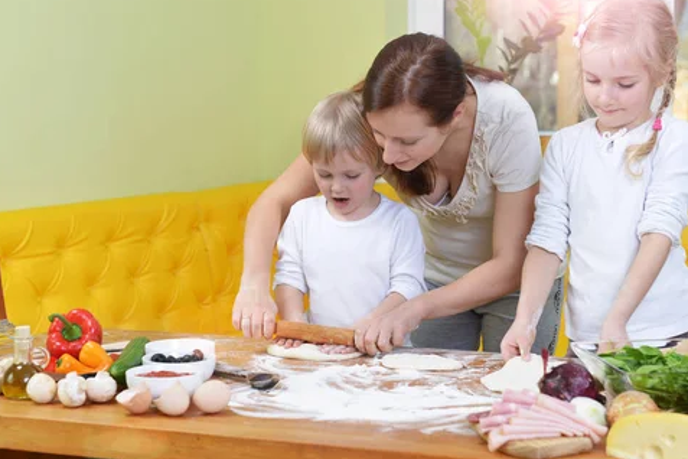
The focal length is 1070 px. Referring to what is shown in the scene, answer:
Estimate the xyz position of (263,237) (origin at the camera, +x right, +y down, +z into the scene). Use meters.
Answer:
(-0.20, 0.02, 2.62)

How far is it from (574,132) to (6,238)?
1.58 metres

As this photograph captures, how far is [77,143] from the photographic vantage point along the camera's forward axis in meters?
3.53

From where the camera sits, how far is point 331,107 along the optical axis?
243cm

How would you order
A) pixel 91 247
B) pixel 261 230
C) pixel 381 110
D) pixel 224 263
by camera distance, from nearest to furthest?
pixel 381 110, pixel 261 230, pixel 91 247, pixel 224 263

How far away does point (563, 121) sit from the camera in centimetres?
422

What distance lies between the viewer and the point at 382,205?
2572 mm

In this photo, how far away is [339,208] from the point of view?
255 cm

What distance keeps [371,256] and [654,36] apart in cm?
79

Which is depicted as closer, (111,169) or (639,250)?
(639,250)

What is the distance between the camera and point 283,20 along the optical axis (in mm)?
4591

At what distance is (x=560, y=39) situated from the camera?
4194mm

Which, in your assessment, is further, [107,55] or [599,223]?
[107,55]

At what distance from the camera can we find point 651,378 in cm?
158

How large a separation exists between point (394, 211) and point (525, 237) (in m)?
0.32

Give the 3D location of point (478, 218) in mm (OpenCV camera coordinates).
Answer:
(324, -26, 2602)

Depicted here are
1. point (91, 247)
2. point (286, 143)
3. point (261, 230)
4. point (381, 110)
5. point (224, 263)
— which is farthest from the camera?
point (286, 143)

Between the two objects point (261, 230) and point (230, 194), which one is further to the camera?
point (230, 194)

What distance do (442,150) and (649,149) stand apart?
0.47 m

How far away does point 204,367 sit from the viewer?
1.88m

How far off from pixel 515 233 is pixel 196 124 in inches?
80.6

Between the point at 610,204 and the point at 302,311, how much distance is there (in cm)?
76

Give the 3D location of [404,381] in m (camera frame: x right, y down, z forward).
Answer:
(0.11, 0.27, 1.90)
